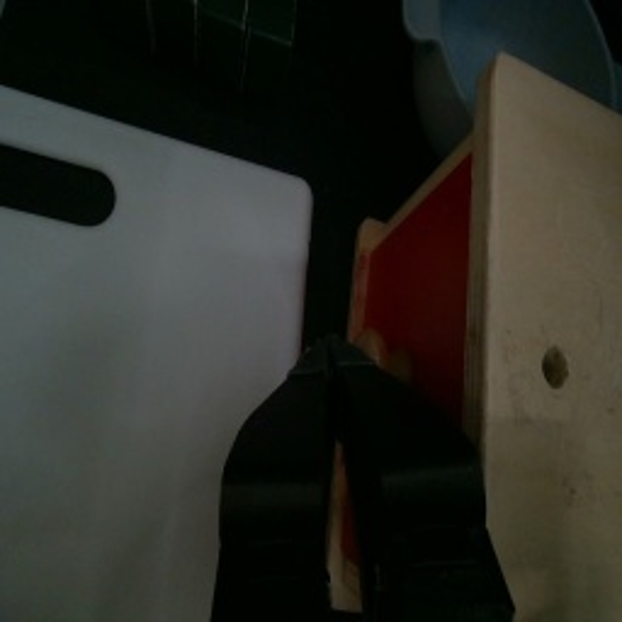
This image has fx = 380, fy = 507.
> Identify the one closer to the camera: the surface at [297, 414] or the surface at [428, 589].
the surface at [428, 589]
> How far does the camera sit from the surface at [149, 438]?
18 cm
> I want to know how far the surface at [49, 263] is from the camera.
18 cm
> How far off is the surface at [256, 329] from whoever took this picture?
20 cm
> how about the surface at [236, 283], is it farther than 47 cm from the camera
no
